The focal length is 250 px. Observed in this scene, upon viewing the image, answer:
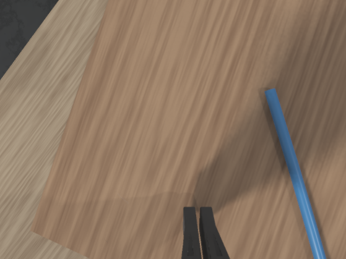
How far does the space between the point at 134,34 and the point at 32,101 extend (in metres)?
0.077

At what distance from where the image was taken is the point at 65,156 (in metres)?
0.149

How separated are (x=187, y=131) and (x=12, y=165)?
0.371ft

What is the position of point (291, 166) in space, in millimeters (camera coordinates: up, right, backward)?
(-19, 59, -128)

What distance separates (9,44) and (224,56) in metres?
1.255

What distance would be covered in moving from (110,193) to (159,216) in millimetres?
32

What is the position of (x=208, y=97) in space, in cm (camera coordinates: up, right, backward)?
(1.8, 2.0, -13.9)

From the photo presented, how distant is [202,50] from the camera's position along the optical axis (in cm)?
14.0

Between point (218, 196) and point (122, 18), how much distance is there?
116mm

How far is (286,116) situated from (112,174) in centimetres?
10.1

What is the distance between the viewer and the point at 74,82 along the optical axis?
151mm

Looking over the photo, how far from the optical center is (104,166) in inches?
5.72

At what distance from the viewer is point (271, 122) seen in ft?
0.441

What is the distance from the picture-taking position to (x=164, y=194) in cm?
14.0

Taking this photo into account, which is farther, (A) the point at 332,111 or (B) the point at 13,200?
(B) the point at 13,200

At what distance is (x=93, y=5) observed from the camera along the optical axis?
0.152 metres

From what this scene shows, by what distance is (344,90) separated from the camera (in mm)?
130

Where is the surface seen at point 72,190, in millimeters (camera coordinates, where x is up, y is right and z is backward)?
(-37, -60, -147)

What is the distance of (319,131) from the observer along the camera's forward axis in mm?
131
